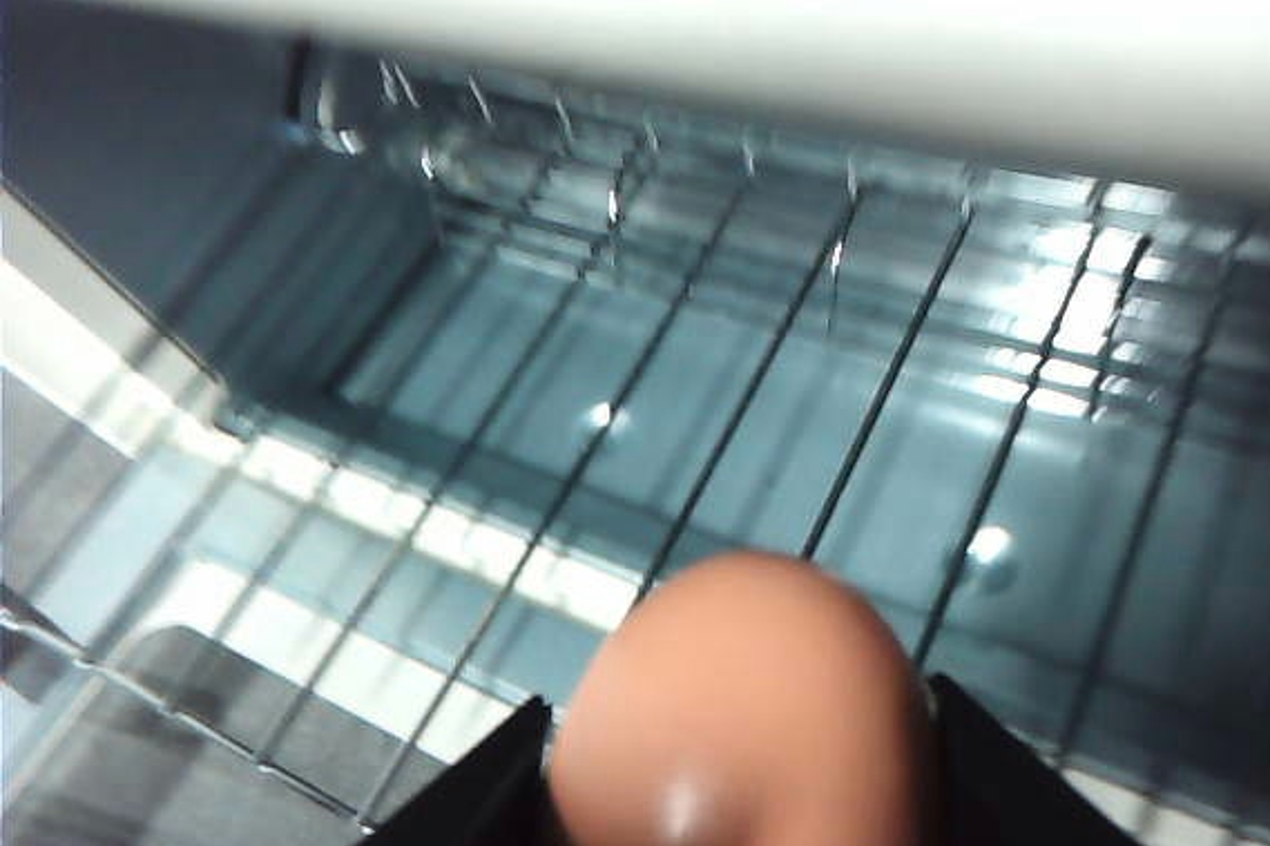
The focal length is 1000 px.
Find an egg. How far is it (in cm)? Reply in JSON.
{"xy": [742, 842], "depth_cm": 9.1}
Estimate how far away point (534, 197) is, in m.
0.285
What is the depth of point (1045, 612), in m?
0.210
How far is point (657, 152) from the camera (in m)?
0.263
